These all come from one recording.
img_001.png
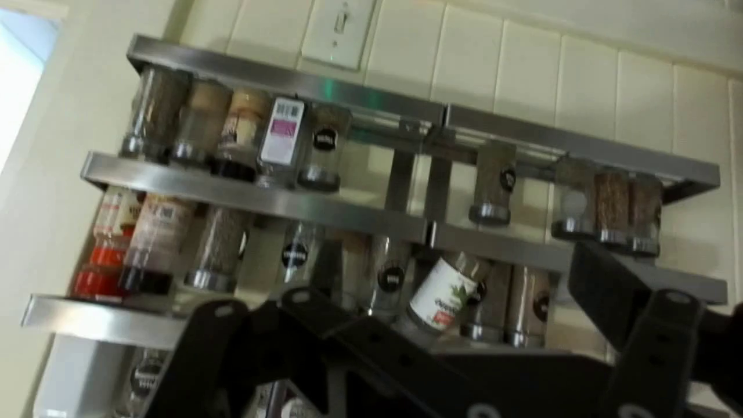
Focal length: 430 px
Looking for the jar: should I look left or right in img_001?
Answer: right
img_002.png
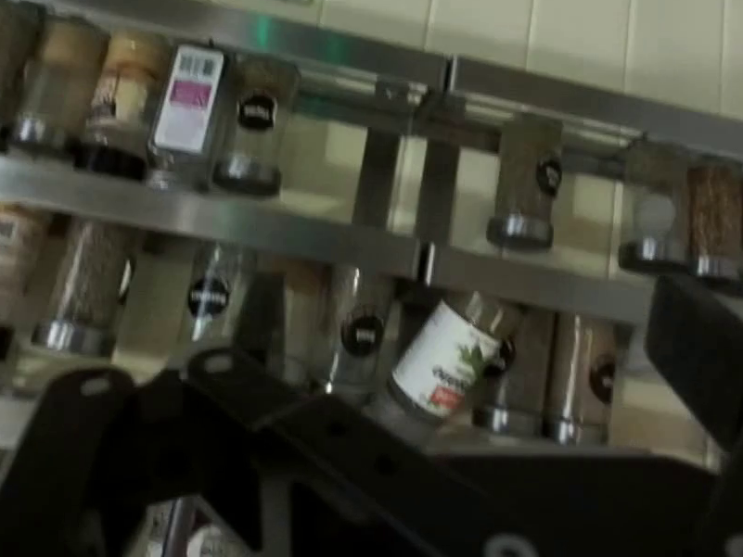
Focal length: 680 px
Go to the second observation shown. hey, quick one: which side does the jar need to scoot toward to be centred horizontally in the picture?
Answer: left
